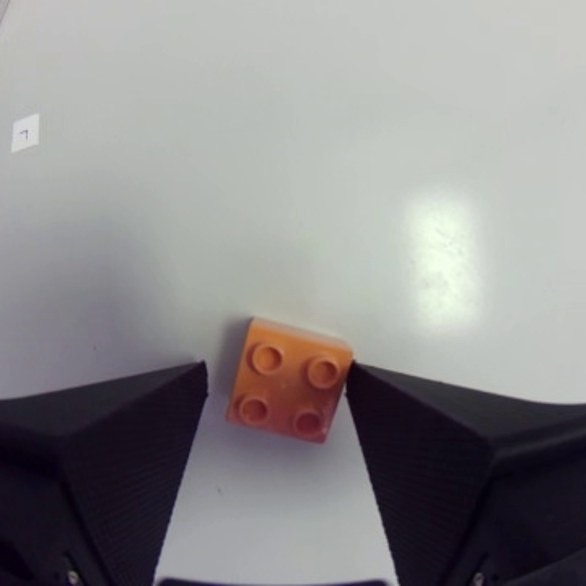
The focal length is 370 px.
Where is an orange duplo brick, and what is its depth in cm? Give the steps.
Pixel: (293, 363)
Edge pixels: (237, 367), (340, 394)
Size in pixels = √((340 − 237)² + (394 − 367)²) = 106 px
Actual size ≈ 3.2 cm
Depth = focal length × actual size / size in pixels = 370 × 3.2 / 106 = 11.2 cm
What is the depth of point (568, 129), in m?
0.123
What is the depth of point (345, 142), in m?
0.123
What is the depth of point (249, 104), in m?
0.123
